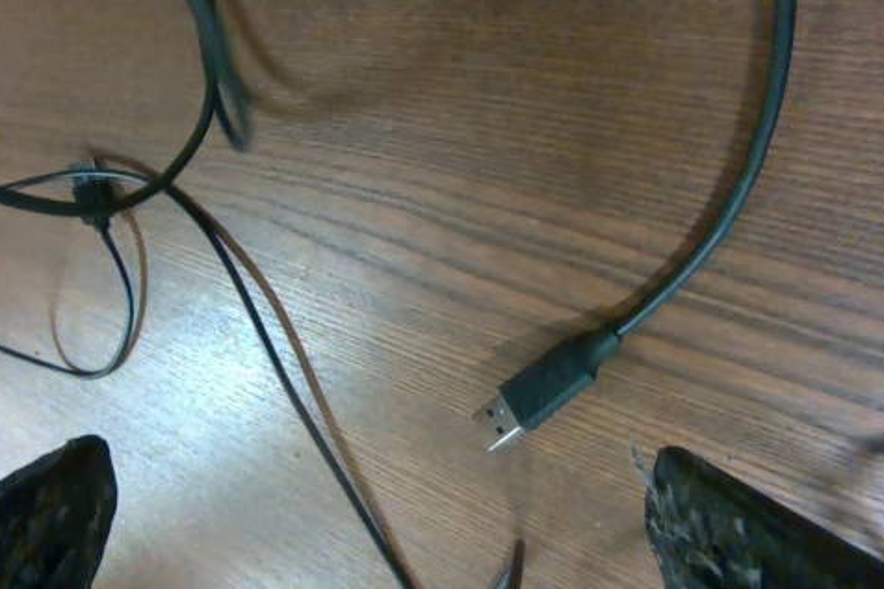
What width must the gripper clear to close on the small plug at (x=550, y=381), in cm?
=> ~1.5 centimeters
